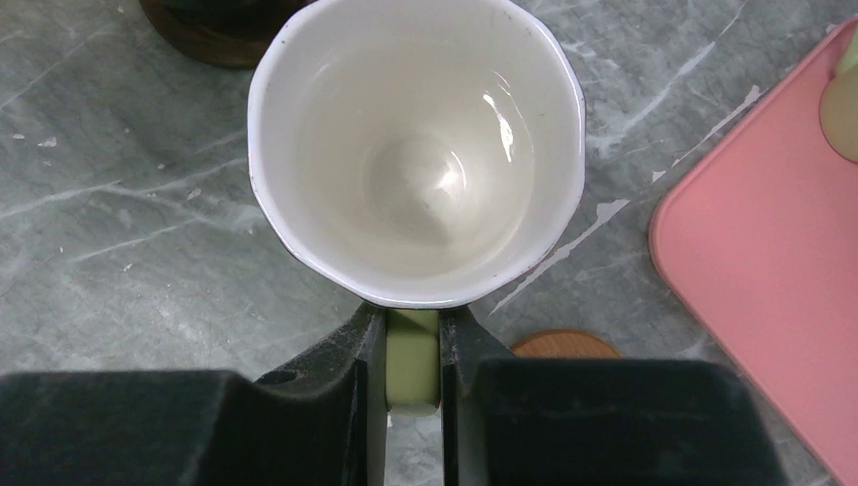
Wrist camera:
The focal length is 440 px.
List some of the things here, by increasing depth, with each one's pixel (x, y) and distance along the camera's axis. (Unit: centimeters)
1. brown wooden coaster: [239, 36]; 21.0 cm
2. brown wooden coaster: [565, 343]; 22.9 cm
3. pink tray: [759, 241]; 25.3 cm

